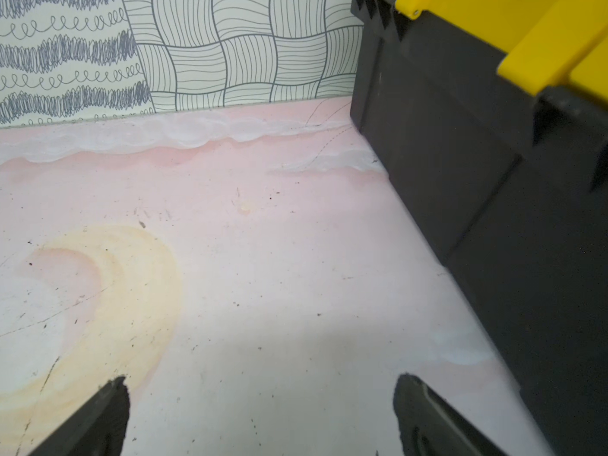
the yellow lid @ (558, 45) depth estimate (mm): 117
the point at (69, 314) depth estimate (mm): 178
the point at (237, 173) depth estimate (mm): 293
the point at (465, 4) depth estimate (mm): 160
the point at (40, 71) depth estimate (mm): 308
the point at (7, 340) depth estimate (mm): 162
